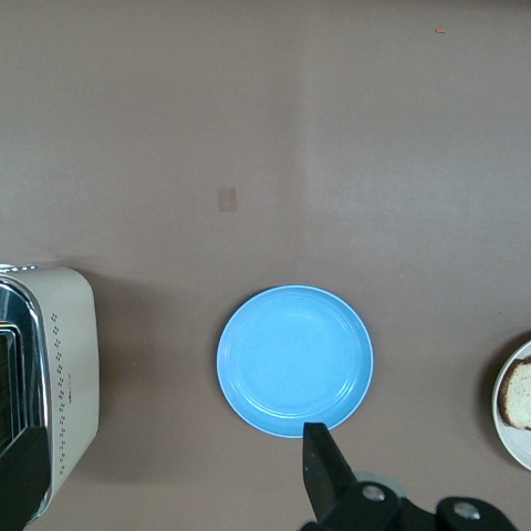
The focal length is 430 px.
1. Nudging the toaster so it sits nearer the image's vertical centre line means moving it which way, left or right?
right
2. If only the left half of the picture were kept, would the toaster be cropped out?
no
